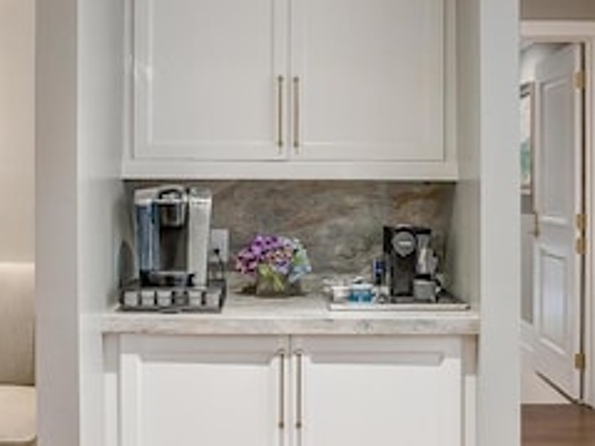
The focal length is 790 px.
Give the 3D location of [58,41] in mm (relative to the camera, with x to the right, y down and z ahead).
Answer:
(-695, -531, 2266)

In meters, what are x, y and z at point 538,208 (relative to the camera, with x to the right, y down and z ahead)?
(1.63, -0.11, 5.32)

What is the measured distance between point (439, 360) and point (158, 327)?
93 centimetres

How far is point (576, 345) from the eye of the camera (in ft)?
15.3

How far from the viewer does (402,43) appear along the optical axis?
2.82m

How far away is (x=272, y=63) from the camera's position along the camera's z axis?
9.24 ft

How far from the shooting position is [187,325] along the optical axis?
2584 millimetres

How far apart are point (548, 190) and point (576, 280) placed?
0.75m

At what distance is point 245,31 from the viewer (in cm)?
281

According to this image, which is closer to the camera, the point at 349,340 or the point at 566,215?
the point at 349,340

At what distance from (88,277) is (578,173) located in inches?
124

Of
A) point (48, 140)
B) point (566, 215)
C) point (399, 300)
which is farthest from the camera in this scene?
point (566, 215)

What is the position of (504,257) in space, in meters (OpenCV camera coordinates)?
(0.67, 0.11, 2.55)

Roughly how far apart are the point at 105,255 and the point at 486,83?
4.50 feet

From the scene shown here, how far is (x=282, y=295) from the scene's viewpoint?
9.76ft

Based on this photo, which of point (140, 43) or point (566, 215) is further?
point (566, 215)

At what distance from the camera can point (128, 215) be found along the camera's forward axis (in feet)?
9.93

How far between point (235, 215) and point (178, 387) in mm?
795

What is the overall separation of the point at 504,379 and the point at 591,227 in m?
2.18

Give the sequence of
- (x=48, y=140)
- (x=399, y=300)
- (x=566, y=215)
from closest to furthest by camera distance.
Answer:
(x=48, y=140)
(x=399, y=300)
(x=566, y=215)

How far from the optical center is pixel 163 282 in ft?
8.82

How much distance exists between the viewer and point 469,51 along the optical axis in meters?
2.61

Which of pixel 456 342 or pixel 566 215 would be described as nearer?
pixel 456 342
